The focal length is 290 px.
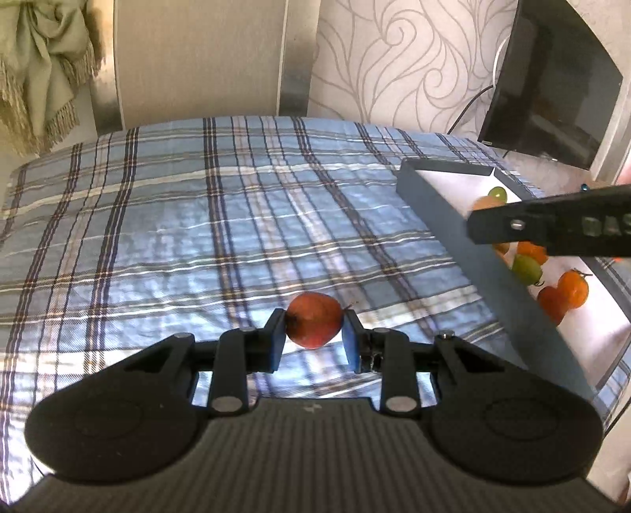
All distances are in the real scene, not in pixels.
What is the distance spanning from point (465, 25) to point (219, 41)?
551 mm

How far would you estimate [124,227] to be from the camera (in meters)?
0.234

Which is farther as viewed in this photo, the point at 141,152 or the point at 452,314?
the point at 141,152

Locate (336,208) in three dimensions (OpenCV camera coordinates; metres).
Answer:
(0.021, -0.038, 0.288)

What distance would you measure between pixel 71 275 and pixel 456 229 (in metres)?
0.337

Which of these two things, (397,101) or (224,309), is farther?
(397,101)

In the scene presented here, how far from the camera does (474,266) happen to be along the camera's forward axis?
0.226m

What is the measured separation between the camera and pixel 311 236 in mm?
256

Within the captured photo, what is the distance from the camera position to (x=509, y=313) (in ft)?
0.617

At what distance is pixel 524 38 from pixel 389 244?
677 millimetres

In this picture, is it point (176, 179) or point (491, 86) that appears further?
point (491, 86)

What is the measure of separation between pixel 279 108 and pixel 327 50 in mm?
157

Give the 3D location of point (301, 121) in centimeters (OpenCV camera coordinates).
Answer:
(-2.0, -18.2, 40.0)

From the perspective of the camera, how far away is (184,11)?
315 mm

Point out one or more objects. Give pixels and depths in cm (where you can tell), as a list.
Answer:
- shallow dark-walled tray (434, 205): 26.9 cm
- small fruits (568, 288)
- round red fruit (314, 326): 13.6 cm
- wrinkled blue plaid cloth (197, 221): 25.1 cm

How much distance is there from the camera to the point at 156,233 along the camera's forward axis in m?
0.233

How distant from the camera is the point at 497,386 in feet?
0.195

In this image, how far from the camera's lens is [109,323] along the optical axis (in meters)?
0.162
